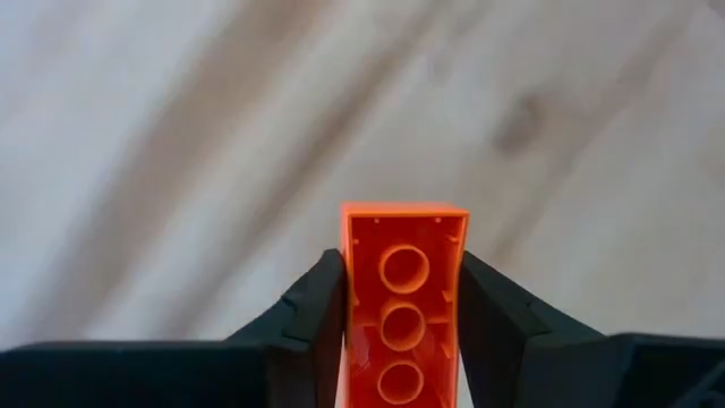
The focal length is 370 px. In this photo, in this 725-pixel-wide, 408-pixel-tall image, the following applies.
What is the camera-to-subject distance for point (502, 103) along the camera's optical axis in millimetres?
174

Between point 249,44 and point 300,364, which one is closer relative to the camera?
point 300,364

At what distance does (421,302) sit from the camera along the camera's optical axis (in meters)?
0.09

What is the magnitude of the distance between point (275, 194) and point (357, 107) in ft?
0.19

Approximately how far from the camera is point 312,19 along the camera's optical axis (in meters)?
0.17

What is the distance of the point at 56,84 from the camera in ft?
0.59

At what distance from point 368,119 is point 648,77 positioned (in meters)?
0.13

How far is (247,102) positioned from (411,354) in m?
0.14

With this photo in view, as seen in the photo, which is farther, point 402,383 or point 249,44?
point 249,44

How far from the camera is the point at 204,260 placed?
179mm

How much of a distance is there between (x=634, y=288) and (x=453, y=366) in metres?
0.14

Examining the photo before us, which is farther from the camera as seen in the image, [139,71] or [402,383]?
[139,71]

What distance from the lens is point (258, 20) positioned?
0.576ft

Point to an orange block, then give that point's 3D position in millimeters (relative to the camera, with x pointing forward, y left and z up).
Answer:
(403, 297), at (92, -10, -23)

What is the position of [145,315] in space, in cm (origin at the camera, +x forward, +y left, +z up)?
(18.1, 10.9, -5.4)

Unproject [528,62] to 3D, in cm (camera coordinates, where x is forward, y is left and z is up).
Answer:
(17.3, -7.8, 6.9)

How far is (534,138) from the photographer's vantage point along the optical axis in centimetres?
17.4

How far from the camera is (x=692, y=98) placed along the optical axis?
172 millimetres
